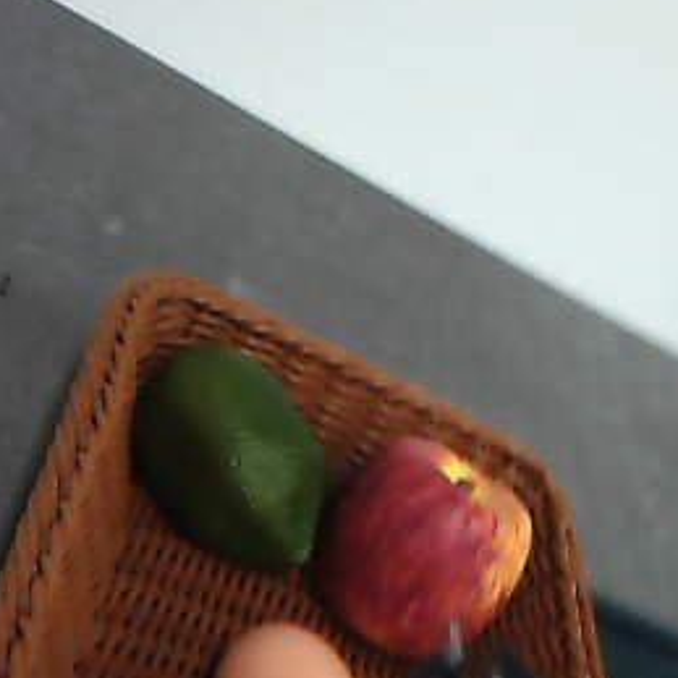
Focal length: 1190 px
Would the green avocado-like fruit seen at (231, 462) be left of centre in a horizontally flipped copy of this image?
No.

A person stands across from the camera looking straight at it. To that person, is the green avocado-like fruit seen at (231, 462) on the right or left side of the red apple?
Right.

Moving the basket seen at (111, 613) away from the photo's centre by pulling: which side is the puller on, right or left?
Left.

